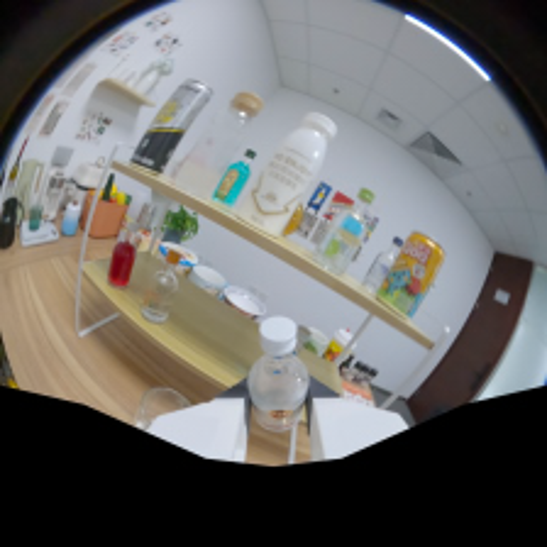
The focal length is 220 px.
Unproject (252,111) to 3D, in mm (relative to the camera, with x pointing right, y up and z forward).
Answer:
(-24, 192, 194)

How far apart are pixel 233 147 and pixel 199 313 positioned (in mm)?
253

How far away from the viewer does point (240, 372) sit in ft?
0.844

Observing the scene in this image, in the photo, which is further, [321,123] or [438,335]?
[438,335]

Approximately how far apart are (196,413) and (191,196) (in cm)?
18.4

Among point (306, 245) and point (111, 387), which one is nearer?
point (111, 387)

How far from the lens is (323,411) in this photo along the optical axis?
0.077 m

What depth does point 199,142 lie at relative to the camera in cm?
19.5

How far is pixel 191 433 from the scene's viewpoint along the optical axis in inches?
2.23

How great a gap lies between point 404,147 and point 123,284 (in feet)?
8.481

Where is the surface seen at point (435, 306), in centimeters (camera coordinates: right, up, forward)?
(190.1, -36.9, 194.3)

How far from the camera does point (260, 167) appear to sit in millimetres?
1904

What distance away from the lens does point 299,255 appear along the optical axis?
0.619 ft

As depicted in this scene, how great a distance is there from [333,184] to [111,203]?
6.034 ft

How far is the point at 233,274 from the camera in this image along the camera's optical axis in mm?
2131

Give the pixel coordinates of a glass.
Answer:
[159, 406]

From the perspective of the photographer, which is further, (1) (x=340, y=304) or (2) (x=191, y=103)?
(1) (x=340, y=304)

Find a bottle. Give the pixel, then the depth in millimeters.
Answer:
[277,384], 91 millimeters

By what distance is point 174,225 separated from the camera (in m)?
1.307
